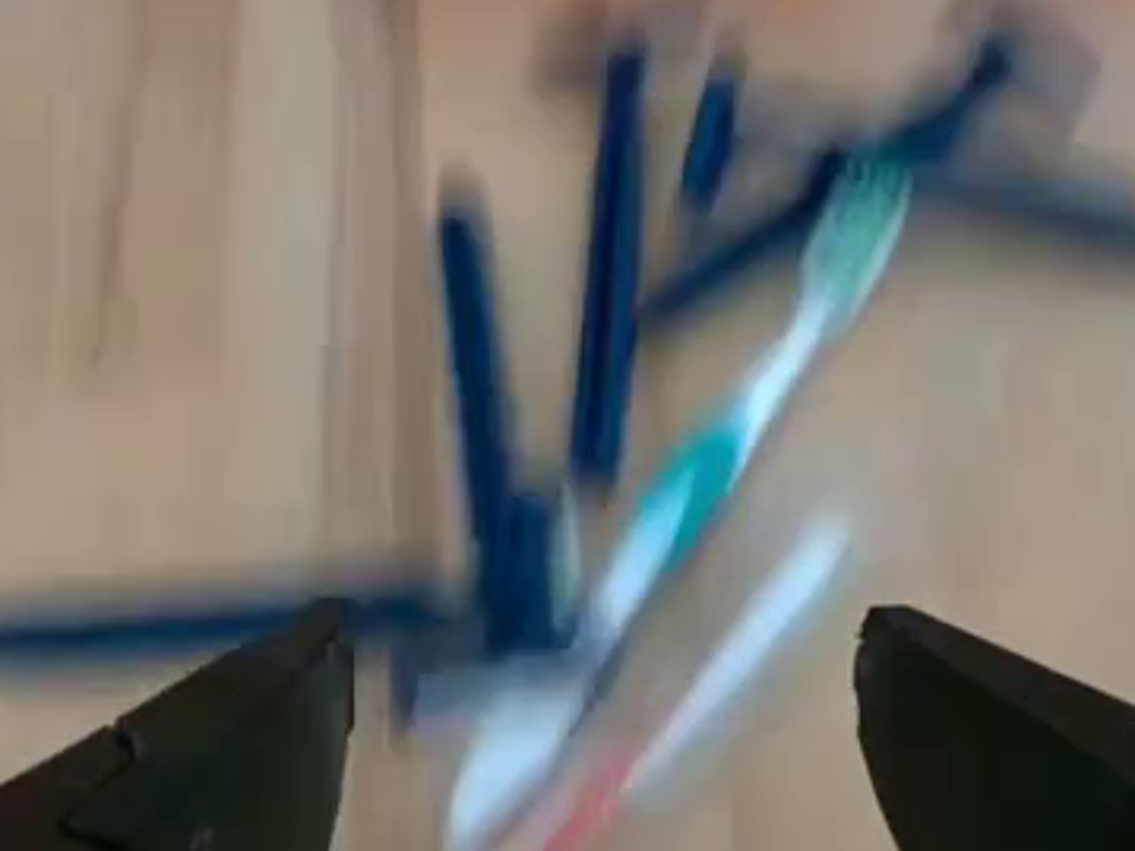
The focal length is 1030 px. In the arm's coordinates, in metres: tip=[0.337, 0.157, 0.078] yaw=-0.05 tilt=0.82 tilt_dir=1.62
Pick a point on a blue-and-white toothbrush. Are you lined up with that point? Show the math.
Blue-and-white toothbrush: at (532, 713)
Spot straight below the gripper: (604, 767)
Gap right in the picture ~ -0.012 m
Gap up in the picture ~ 0.009 m
Picture right, in the arm's axes = (cos(yaw), sin(yaw)) = (cos(-0.05), sin(-0.05)) = (0.999, -0.050)
Picture up, in the arm's axes = (-sin(yaw), cos(yaw)) = (0.050, 0.999)
Move = gap right * picture right + gap up * picture up = -0.012 * (0.999, -0.050) + 0.009 * (0.050, 0.999) = (-0.012, 0.010) m
Target = tip + move = (0.337, 0.157) + (-0.012, 0.010) = (0.325, 0.167) m
Distance to move = sqrt((-0.012)**2 + 0.010**2) = 0.016 m
Lined up (within 0.02 m)? 0.016 < 0.02, so yes
